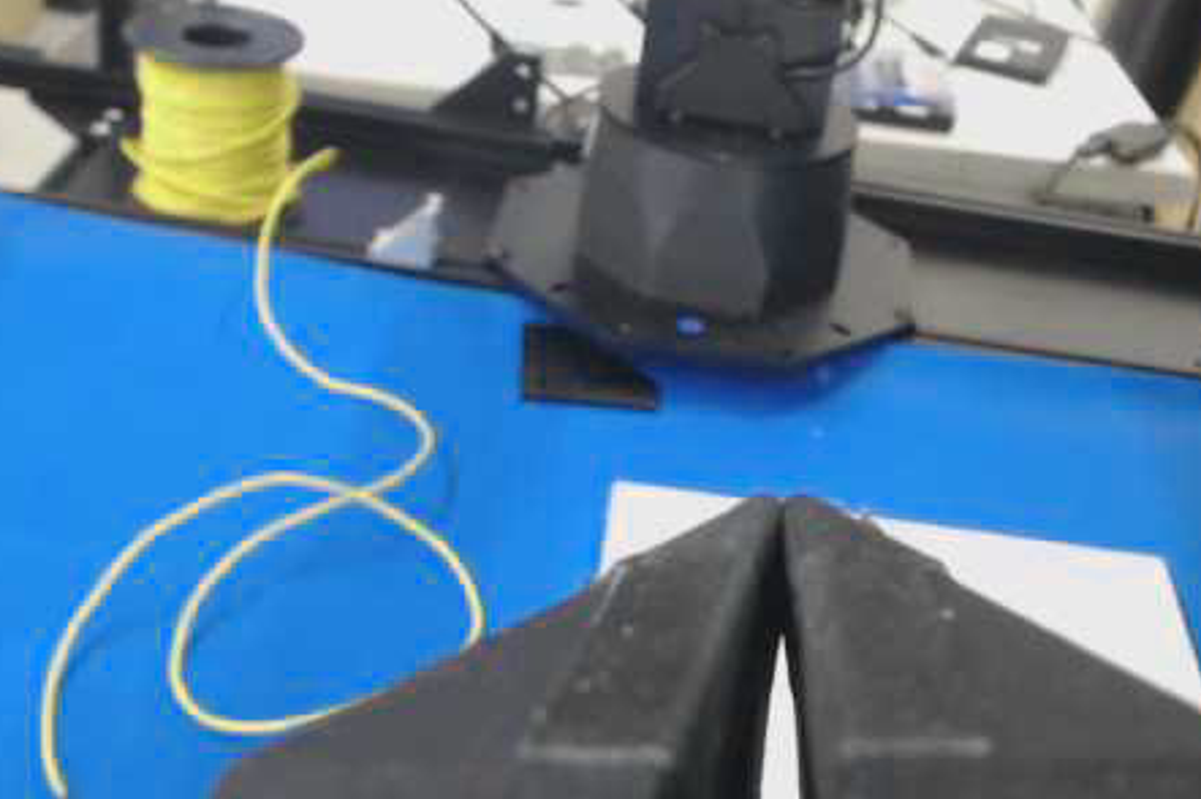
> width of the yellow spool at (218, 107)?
6.8 cm.
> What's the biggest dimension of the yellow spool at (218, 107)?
10.0 cm.
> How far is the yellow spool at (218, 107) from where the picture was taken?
78.3 cm.
